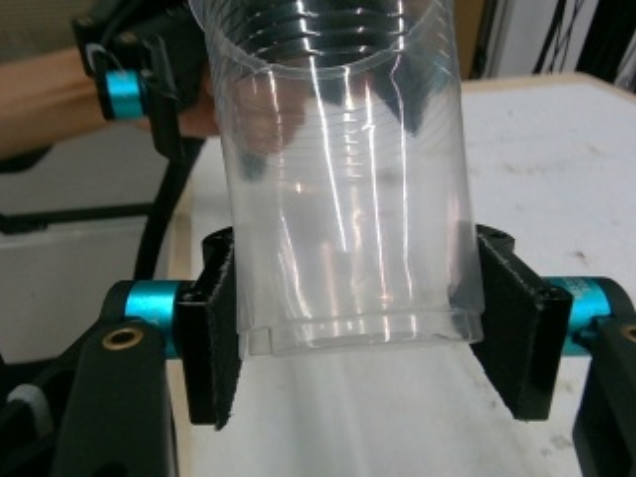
Guess how far point (587, 289) is from the lens. Use cm. Just the number.
7.7

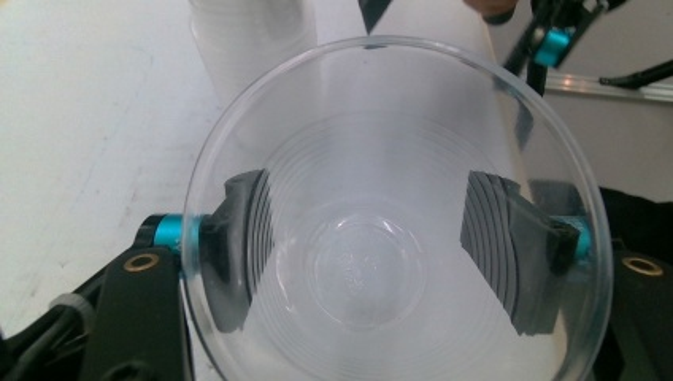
Guess how far point (626, 127) is from the lens. Use cm. Just the number.
111.7

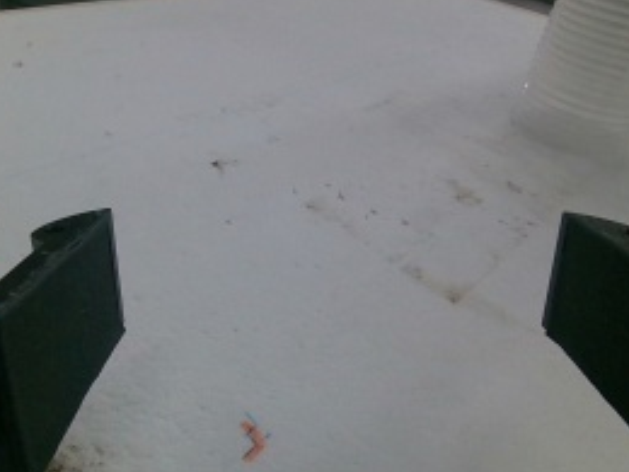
Guess how far point (187, 117) is from the lens. Use cm. Just the number.
27.4

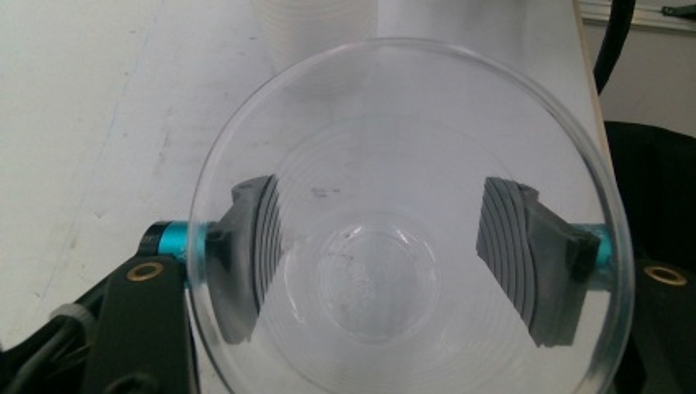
Guess how far point (43, 197) is from the lens. Use cm. Just the number.
20.6

